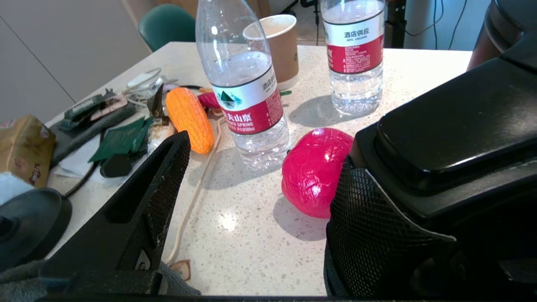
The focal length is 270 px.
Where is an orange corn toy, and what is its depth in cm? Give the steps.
Position in the image: (187, 114)
Edges: (176, 128), (205, 113)
Size in pixels = √((205 - 176)² + (128 - 113)²) = 33 px
Actual size ≈ 4.5 cm
Depth = focal length × actual size / size in pixels = 270 × 4.5 / 33 = 36.8 cm
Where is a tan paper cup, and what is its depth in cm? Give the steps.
Position in the image: (278, 24)
Edges: (276, 15), (295, 83)
Size in pixels = √((295 - 276)² + (83 - 15)²) = 71 px
Actual size ≈ 10.4 cm
Depth = focal length × actual size / size in pixels = 270 × 10.4 / 71 = 39.5 cm
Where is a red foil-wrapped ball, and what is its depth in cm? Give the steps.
Position in the image: (314, 160)
Edges: (300, 210), (325, 128)
Size in pixels = √((325 - 300)² + (210 - 128)²) = 86 px
Actual size ≈ 7.7 cm
Depth = focal length × actual size / size in pixels = 270 × 7.7 / 86 = 24.2 cm
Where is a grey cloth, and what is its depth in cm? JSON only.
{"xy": [21, 286], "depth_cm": 21.9}
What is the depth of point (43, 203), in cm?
35.3
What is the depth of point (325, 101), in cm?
39.3
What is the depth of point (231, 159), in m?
0.35
